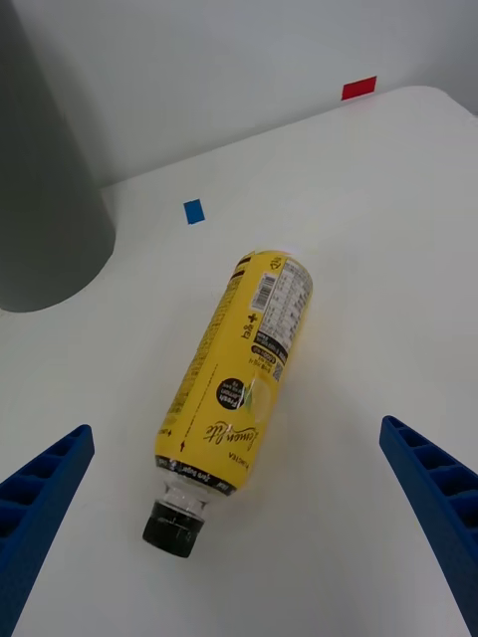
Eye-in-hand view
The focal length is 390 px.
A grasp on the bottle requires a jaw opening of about 6.0 cm.
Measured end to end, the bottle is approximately 20.4 cm.
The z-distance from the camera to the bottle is 23.7 cm.
